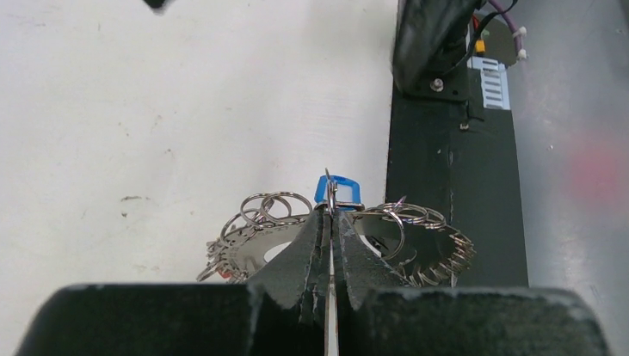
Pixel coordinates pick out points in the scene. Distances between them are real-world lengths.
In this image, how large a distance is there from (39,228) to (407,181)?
0.33 meters

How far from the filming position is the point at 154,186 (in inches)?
13.92

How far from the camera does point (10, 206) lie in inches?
13.67

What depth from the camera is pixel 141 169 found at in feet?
1.18

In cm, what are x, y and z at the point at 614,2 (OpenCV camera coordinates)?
(38.8, -22.7, 45.2)

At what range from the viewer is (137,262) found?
0.32 m

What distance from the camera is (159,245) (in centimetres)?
33.0

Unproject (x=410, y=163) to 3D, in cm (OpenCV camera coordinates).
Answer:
(9.4, -1.4, 35.8)

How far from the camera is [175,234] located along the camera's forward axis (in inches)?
13.15

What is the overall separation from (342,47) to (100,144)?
270 millimetres

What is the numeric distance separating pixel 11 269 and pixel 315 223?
12.85 inches

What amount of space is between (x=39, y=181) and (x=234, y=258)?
27.5 cm

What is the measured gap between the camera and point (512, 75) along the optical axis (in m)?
0.40

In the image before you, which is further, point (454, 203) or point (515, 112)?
point (515, 112)

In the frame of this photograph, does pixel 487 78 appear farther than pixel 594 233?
Yes

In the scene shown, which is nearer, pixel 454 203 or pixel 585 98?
pixel 454 203

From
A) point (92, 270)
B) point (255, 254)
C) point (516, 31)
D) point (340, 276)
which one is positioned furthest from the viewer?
point (516, 31)

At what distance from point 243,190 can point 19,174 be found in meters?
0.21

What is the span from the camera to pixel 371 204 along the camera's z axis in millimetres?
342

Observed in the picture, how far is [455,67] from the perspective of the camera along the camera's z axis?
39.5cm

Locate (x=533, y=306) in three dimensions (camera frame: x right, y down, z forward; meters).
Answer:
(0.019, 0.011, 0.032)

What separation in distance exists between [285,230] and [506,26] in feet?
1.38

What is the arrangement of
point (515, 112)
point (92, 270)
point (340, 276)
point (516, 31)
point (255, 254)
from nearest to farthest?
point (340, 276)
point (255, 254)
point (92, 270)
point (515, 112)
point (516, 31)
